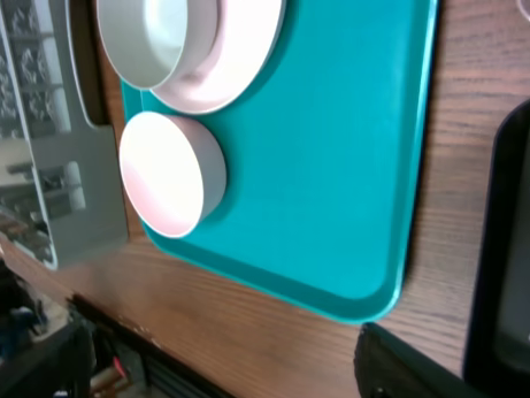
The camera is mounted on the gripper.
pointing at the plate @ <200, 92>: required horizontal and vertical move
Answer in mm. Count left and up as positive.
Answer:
(21, 25)
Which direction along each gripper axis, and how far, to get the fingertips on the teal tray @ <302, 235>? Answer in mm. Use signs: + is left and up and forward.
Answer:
(-68, -84, 208)
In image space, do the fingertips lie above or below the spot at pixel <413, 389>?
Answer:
Above.
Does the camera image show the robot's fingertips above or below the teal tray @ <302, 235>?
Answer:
Below.
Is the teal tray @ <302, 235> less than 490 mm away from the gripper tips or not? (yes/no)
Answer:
Yes.
